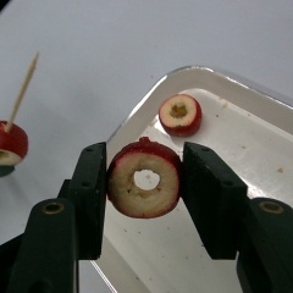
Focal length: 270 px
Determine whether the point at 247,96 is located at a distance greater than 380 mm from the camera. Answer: no
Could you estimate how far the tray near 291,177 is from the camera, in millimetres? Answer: That's 160 mm.
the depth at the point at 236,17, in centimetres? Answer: It's roughly 21.8 cm from the lens.
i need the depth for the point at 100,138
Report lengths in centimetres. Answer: It's roughly 22.6 cm from the lens.
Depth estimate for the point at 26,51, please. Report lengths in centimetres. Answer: 32.0 cm from the camera.
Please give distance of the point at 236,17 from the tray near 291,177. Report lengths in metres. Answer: Looks like 0.135 m.
